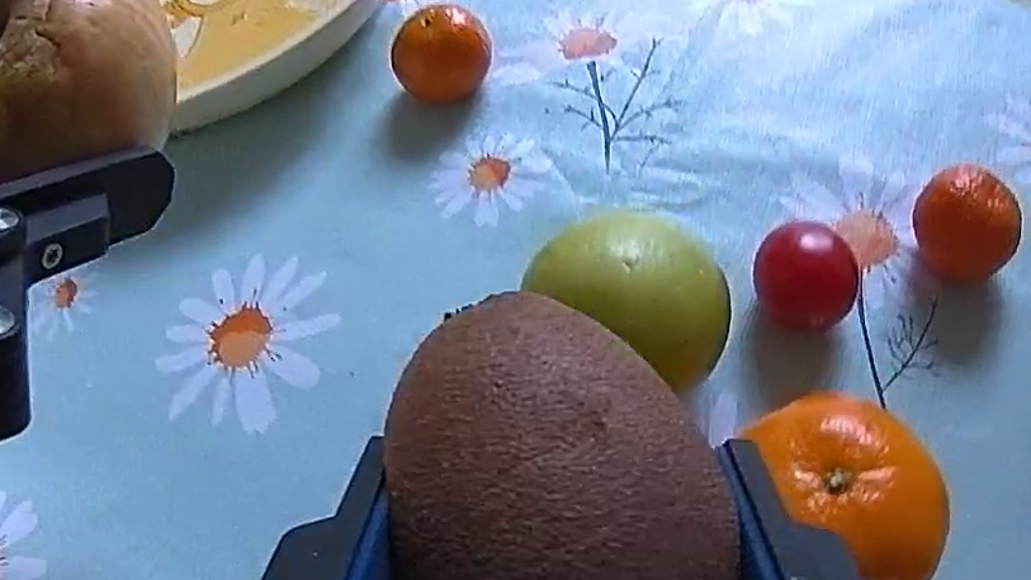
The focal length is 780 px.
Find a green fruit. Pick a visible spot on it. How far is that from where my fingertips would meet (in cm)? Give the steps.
Where the fingertips would meet: at (563, 480), depth ≈ 12.9 cm
Green fruit: at (642, 276), depth ≈ 18.4 cm
Forward = object depth - fingertip depth = 18.4 - 12.9 = 5.5 cm
Right of the fingertips ≈ 1.9 cm
Down from the fingertips ≈ -3.4 cm
Straight-line distance = √(forward² + right² + down²) = √(5.5² + 1.9² + (-3.4)²) = 6.7 cm
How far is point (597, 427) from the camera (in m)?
0.099
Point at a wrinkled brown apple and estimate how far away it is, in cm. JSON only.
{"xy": [36, 59], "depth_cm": 11.9}
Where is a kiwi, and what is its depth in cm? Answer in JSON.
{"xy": [564, 517], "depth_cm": 9.2}
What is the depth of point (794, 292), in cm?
21.1
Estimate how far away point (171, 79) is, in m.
0.149
